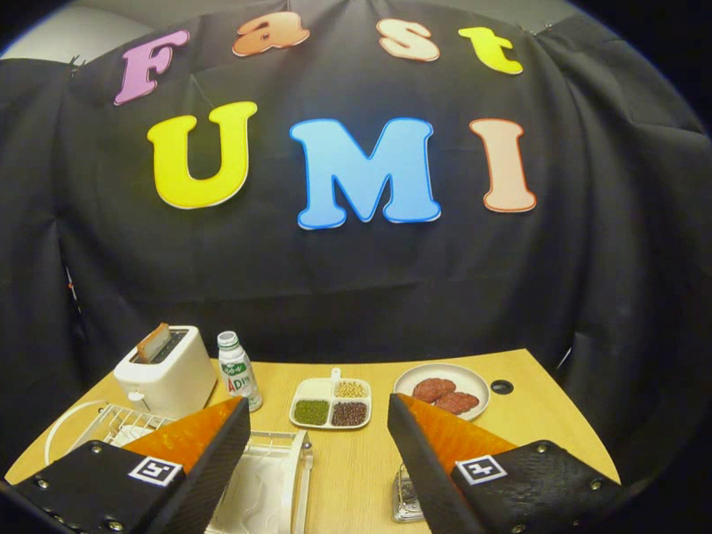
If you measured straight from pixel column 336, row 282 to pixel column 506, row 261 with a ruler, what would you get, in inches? I get 18.5 in.
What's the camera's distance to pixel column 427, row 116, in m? It's 0.636 m away.
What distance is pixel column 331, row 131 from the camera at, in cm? Somewhere near 62.8 cm.
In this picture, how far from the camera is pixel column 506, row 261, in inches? I'd say 28.8 in.
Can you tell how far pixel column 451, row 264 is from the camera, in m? 0.729 m.
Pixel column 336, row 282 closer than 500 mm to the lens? No
